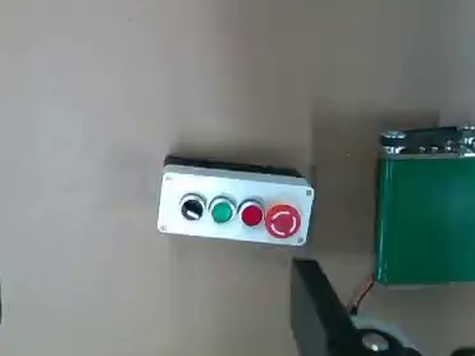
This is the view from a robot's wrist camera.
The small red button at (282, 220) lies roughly forty-one centimetres from the fingertips.
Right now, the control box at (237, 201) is forty-one centimetres from the gripper tips.
